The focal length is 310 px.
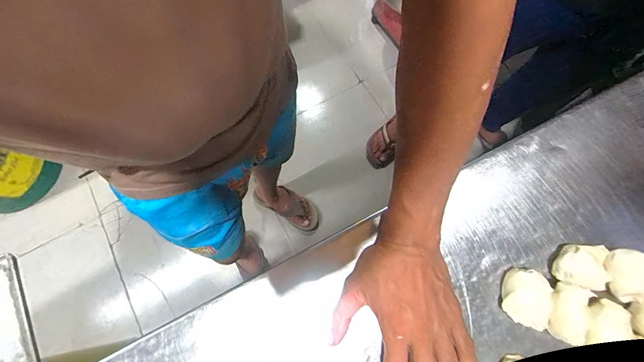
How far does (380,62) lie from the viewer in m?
1.35

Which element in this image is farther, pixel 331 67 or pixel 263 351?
pixel 331 67

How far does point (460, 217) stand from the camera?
0.35 m

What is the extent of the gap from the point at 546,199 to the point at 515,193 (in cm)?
3.5

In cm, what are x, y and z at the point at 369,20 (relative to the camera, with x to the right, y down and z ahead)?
(21.9, -73.2, 139.3)

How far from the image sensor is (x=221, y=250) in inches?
24.99

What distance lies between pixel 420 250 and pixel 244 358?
0.23 m

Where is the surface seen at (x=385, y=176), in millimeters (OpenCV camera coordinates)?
(247, -18, 1196)

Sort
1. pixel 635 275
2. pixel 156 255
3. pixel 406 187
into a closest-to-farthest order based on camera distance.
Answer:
pixel 406 187 < pixel 635 275 < pixel 156 255

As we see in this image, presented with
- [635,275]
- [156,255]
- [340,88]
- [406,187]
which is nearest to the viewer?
[406,187]

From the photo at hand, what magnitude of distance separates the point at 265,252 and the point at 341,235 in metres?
0.83

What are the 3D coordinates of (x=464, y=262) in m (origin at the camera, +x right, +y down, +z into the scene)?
(0.156, 0.089, 0.335)

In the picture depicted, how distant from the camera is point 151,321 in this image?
3.480 ft

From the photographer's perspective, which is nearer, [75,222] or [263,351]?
[263,351]

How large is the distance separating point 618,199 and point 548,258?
0.375 feet

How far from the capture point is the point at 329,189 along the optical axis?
121.8 cm

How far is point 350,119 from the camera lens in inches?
51.83

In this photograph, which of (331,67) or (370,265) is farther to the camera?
(331,67)

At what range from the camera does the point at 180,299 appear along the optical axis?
1.09 meters

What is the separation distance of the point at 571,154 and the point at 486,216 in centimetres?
13.3

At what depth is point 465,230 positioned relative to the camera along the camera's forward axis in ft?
1.13

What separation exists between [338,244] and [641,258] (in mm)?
296

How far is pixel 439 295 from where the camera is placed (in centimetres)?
28.7
